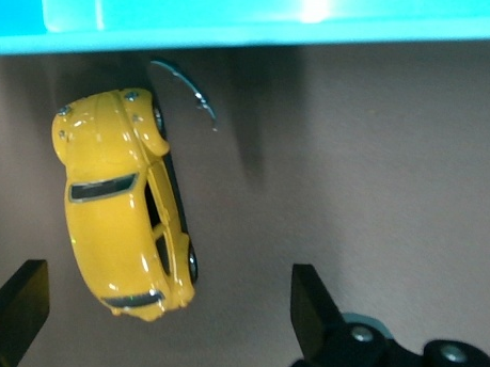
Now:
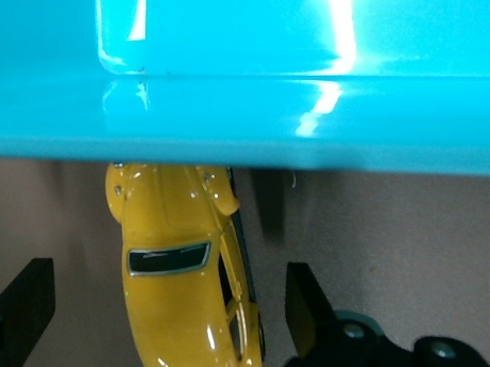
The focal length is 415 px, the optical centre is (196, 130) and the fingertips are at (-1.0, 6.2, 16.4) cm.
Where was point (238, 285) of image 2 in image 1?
[166, 212]
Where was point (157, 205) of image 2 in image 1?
[93, 145]
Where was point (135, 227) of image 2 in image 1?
[75, 164]
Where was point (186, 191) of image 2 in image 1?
[118, 132]
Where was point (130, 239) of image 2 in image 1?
[72, 175]
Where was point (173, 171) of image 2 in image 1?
[107, 117]
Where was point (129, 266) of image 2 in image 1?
[71, 196]
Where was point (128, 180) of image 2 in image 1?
[70, 126]
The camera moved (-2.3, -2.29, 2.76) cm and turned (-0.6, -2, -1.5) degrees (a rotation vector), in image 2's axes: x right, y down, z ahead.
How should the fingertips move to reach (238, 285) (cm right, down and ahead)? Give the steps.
In image 1: (166, 212)
Lens distortion: small
With the camera's turn undone = (166, 212) rotated by (0.6, 2, 1.5) degrees = (179, 207)
Shift in y = 207 − 285 = -78 px
Pixels from centre = 207 − 130 = 77 px
Depth = (focal length × move down − pixels from centre × move ahead) ÷ shift = (415 × (-2.29) − 77 × 2.76) ÷ (-78) = (-950.35 − 212.52) ÷ (-78) = -1162.87 ÷ (-78) = 14.9 cm
Right of the camera = (x − centre x) × depth ÷ focal length = (238 − 196) × 14.9 ÷ 415 = 1.5 cm
Down from the camera = (y − centre y) × depth ÷ focal length = (285 − 130) × 14.9 ÷ 415 = 5.6 cm
From the fingertips = (right, down, depth) − fingertips = (1.5, 5.6, 14.9) − (-1.0, 6.2, 16.4) = (2.5, -0.6, -1.5) cm
Would closing now pinch that exact spot? maybe
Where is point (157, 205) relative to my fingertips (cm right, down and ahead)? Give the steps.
In image 1: (93, 145)
Lens distortion: small
With the camera's turn undone = (93, 145) rotated by (0.6, 2, 1.5) degrees = (108, 138)
Shift in y = 138 − 205 = -67 px
Pixels from centre = 138 − 130 = 8 px
Depth = (focal length × move down − pixels from centre × move ahead) ÷ shift = (415 × (-2.29) − 8 × 2.76) ÷ (-67) = (-950.35 − 22.08) ÷ (-67) = -972.43 ÷ (-67) = 14.5 cm
Right of the camera = (x − centre x) × depth ÷ focal length = (157 − 196) × 14.5 ÷ 415 = -1.4 cm
Down from the camera = (y − centre y) × depth ÷ focal length = (205 − 130) × 14.5 ÷ 415 = 2.6 cm
From the fingertips = (right, down, depth) − fingertips = (-1.4, 2.6, 14.5) − (-1.0, 6.2, 16.4) = (-0.4, -3.6, -1.9) cm
Would closing now pinch that exact spot? no
